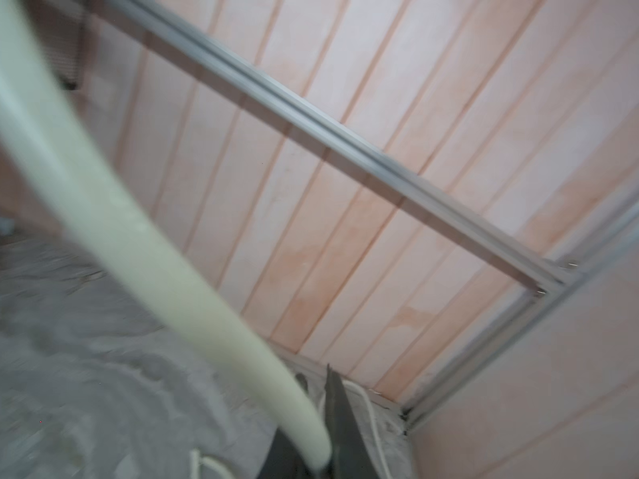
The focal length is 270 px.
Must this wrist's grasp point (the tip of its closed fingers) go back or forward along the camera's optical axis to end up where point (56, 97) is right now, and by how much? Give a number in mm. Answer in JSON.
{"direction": "back", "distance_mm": 62}

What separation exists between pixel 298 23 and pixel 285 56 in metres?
0.039

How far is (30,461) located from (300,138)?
45.4cm

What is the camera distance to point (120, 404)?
33.5 centimetres

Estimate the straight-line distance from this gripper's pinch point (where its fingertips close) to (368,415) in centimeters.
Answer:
50.2

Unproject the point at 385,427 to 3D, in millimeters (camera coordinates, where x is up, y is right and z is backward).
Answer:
(-333, 126, -513)

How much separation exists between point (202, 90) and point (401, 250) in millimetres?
386

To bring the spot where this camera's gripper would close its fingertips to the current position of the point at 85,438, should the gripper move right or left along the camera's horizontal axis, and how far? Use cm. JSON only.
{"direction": "left", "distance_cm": 25.9}

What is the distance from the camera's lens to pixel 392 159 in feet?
1.332

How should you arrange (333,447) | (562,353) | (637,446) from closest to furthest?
1. (333,447)
2. (637,446)
3. (562,353)

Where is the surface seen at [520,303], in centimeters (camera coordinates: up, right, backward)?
(-10.5, 35.1, -46.9)

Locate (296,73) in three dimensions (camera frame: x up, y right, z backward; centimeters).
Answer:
(21.6, -3.2, -37.0)

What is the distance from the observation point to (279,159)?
0.416 meters

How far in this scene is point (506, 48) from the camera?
0.344 meters

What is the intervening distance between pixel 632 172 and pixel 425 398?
0.481 meters

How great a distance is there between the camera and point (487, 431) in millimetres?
442

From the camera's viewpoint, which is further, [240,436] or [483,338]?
[483,338]

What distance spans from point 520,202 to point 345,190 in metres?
0.269

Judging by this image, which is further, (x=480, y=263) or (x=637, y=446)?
(x=480, y=263)

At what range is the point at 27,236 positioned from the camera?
436mm

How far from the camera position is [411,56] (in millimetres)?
356

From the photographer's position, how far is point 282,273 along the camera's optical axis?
0.490 m

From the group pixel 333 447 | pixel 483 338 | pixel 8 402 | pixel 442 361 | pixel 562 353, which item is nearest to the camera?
pixel 333 447

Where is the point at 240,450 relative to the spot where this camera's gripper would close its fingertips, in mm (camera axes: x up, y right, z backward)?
(-215, -107, -268)

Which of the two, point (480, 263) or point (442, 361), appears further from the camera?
point (442, 361)

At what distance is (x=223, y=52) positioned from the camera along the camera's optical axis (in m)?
0.350

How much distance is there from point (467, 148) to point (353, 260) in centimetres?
24.0
